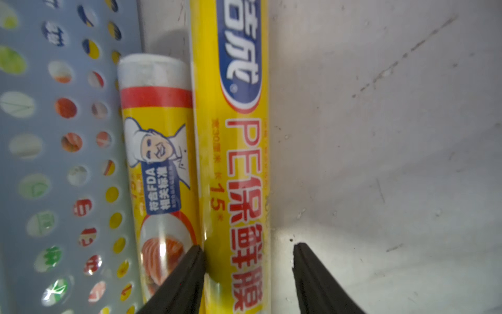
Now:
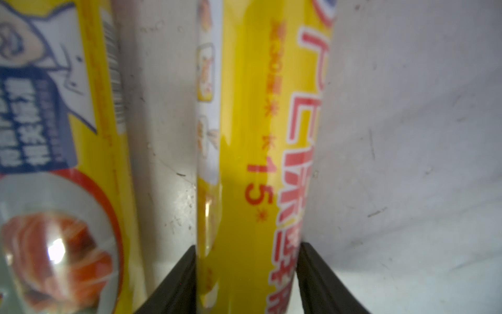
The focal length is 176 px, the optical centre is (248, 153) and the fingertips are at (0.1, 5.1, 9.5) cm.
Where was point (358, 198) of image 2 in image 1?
[375, 235]
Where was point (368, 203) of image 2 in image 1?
[385, 239]
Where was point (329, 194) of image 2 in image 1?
[348, 230]
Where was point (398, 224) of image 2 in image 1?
[416, 258]
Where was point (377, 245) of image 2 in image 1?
[399, 277]
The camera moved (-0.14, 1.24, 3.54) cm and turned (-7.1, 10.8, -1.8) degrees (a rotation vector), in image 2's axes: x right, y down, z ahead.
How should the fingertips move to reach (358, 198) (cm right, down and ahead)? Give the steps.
Match in image 1: (375, 235)
Lens distortion: small
Without the rotation = (375, 235) rotated by (7.1, -10.8, 1.8) degrees = (324, 206)
Parallax in x = 324 - 358 = -34 px
Pixels from centre = 324 - 248 = 76 px
Depth = (focal length * move right - pixels from centre * move ahead) / parallax = (176 * (-0.14) - 76 * 3.54) / (-34) = (-24.64 - 269.04) / (-34) = -293.68 / (-34) = 8.6 cm
Right of the camera = (x - centre x) * depth / focal length = (358 - 248) * 8.6 / 176 = 5.4 cm
Down from the camera = (y - centre y) * depth / focal length = (198 - 153) * 8.6 / 176 = 2.2 cm
From the fingertips = (right, down, depth) - fingertips = (5.4, 2.2, 8.6) - (0.1, 5.1, 9.5) = (5.3, -2.9, -0.9) cm
Would the fingertips close on that exact spot? no
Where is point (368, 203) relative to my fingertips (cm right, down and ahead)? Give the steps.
Match in image 1: (385, 239)
Lens distortion: small
Without the rotation = (385, 239) rotated by (7.1, -10.8, 1.8) degrees = (331, 209)
Parallax in x = 331 - 368 = -37 px
Pixels from centre = 331 - 248 = 83 px
Depth = (focal length * move right - pixels from centre * move ahead) / parallax = (176 * (-0.14) - 83 * 3.54) / (-37) = (-24.64 - 293.82) / (-37) = -318.46 / (-37) = 8.6 cm
Right of the camera ≈ 5.9 cm
Down from the camera ≈ 2.3 cm
From the fingertips = (right, down, depth) - fingertips = (5.9, 2.3, 8.6) - (0.1, 5.1, 9.5) = (5.8, -2.8, -0.9) cm
Would the fingertips close on that exact spot? no
